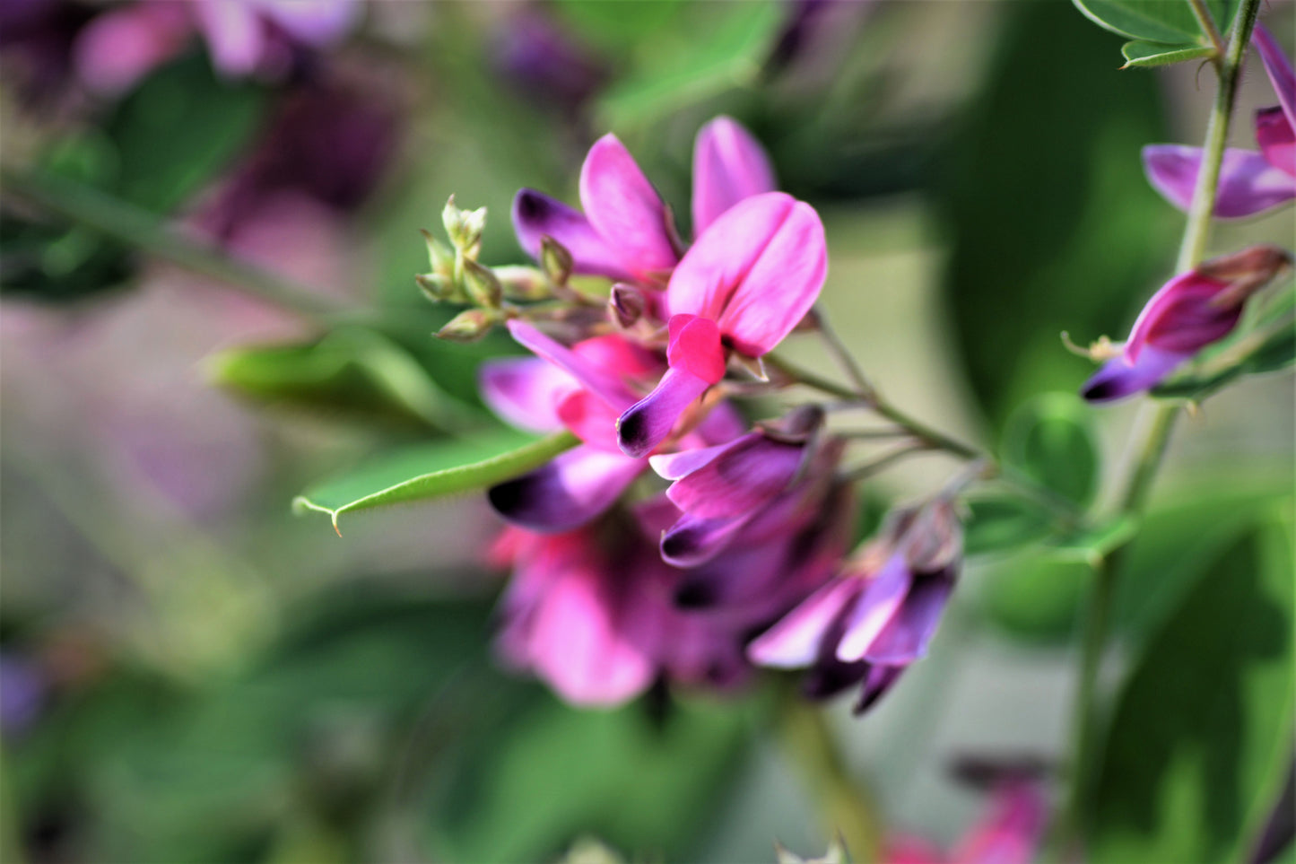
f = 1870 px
Operator: How far away from the viewer does the small green leaflet at [433, 473] sit? A rough figure will do. Don't use digits.
Robot: Ten centimetres
